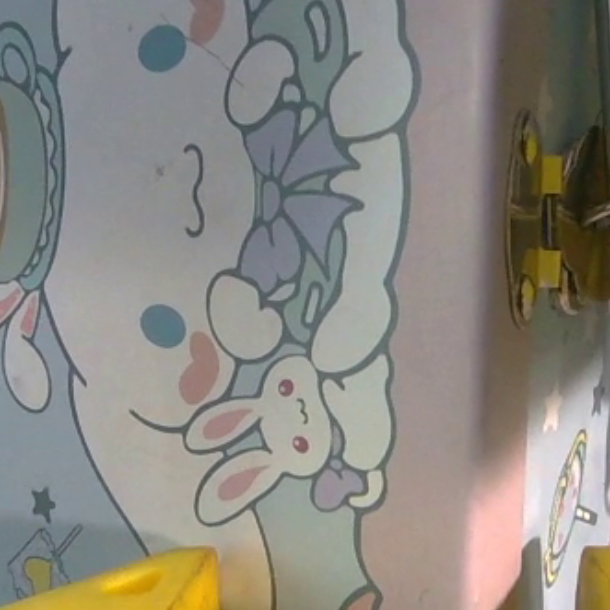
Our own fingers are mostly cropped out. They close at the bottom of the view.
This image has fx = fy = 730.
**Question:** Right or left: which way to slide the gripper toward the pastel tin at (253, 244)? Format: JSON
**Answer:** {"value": "left"}

